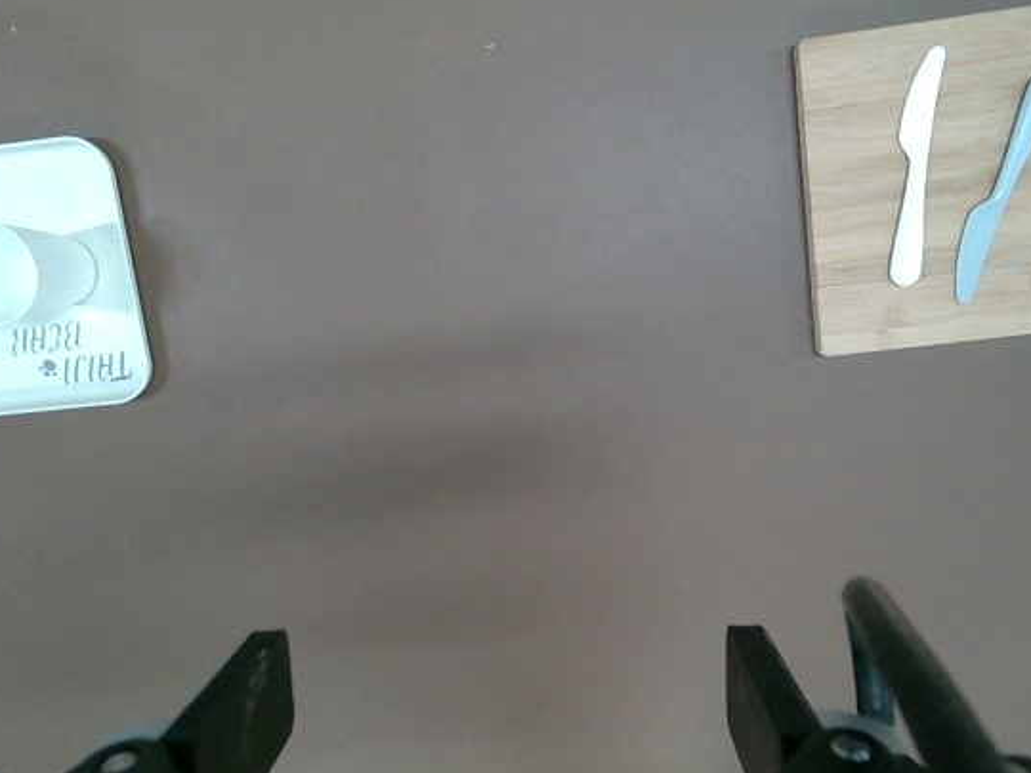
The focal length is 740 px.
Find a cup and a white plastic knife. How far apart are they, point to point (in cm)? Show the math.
Cup: at (6, 275), depth ≈ 54.7 cm
White plastic knife: at (923, 94), depth ≈ 54.0 cm
Offset across the image ≈ 69.4 cm
Depth offset = 54.7 − 54.0 = 0.7 cm
Distance = √(offset across the image² + depth offset²) = √(69.4² + 0.7²) = 69.4 cm
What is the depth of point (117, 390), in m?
0.628
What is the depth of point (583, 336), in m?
0.600
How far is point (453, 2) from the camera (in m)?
0.565
